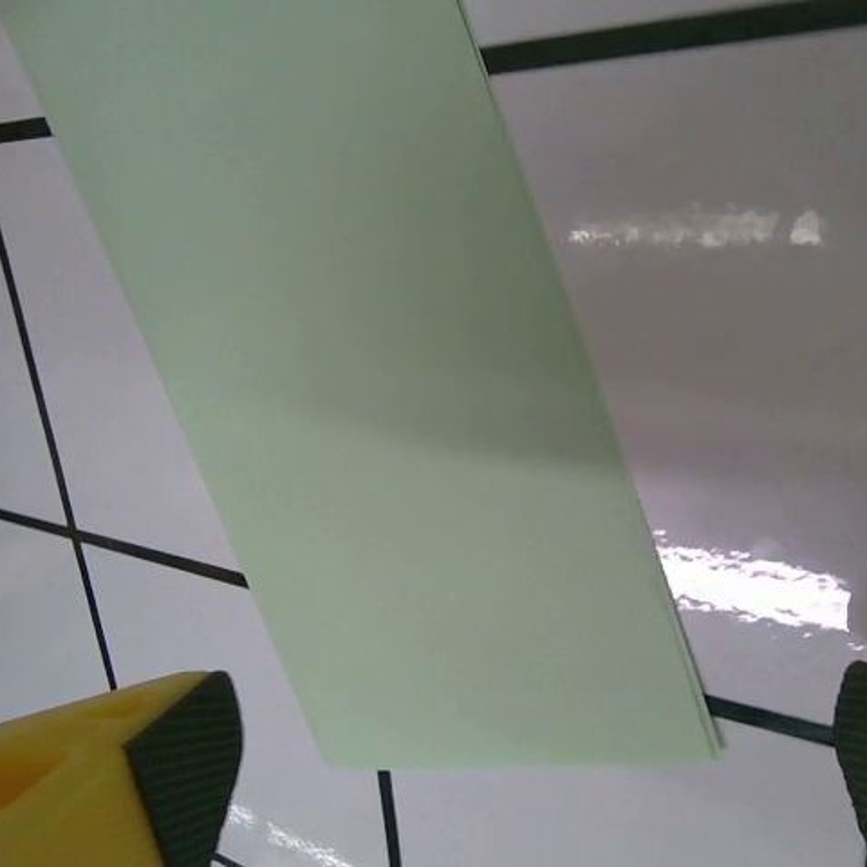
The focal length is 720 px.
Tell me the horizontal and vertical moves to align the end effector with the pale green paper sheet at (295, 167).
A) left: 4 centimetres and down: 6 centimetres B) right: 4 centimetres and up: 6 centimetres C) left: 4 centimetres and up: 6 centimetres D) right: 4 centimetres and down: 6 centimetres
C)
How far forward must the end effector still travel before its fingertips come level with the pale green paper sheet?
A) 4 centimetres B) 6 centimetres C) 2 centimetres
B)
